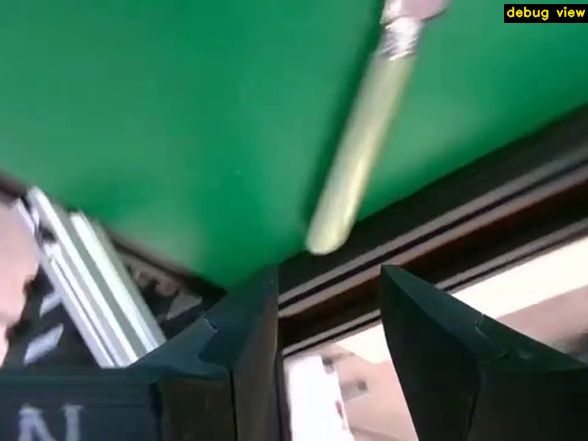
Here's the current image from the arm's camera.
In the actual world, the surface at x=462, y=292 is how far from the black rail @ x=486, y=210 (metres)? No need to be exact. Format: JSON {"answer_m": 0.07}
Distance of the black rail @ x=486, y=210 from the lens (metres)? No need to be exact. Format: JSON {"answer_m": 0.18}
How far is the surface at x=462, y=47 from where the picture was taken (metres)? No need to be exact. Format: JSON {"answer_m": 0.13}
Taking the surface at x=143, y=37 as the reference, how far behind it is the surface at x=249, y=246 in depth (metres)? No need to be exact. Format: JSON {"answer_m": 0.08}
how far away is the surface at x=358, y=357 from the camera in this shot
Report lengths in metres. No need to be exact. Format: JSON {"answer_m": 0.28}
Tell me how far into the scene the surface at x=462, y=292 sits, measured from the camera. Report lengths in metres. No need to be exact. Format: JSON {"answer_m": 0.22}
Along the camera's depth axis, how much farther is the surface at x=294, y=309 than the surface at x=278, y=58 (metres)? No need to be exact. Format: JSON {"answer_m": 0.09}
